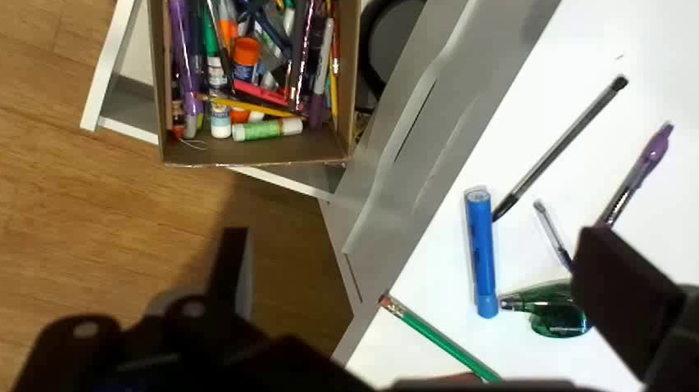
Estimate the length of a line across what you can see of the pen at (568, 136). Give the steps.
Real span ≈ 13.9 cm
Edge pixels: (492, 218), (624, 77)
Apparent span = √((624 - 492)² + (218 - 77)²) = 193 px
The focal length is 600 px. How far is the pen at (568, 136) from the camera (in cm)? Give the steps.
Distance = focal length × real span / apparent span = 600 × 13.9 / 193 = 43.2 cm
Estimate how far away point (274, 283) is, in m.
1.379
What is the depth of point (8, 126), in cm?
114.8
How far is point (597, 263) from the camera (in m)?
0.148
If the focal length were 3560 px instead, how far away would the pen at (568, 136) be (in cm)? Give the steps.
Distance = focal length × real span / apparent span = 3560 × 13.9 / 193 = 256.4 cm
